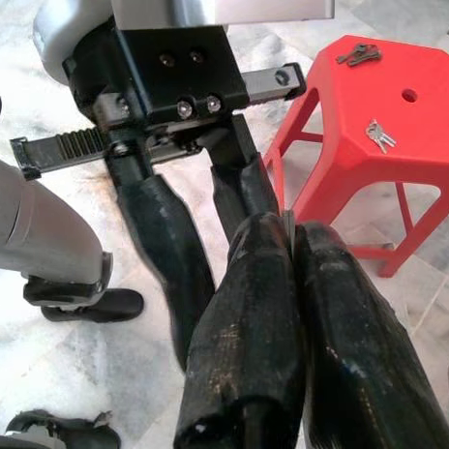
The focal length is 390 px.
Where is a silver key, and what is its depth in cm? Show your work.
Location: (374, 131)
Edges: (369, 125), (388, 145)
Size in the image = √((388 − 369)² + (145 − 125)²) = 28 px
Actual size ≈ 4.3 cm
Distance = focal length × actual size ÷ size in the image = 390 × 4.3 ÷ 28 = 59.9 cm
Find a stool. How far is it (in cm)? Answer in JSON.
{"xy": [417, 94], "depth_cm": 63.4}
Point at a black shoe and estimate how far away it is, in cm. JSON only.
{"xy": [118, 305], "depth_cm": 71.7}
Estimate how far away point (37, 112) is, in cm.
90.2
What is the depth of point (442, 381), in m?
0.838
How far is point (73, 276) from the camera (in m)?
0.421
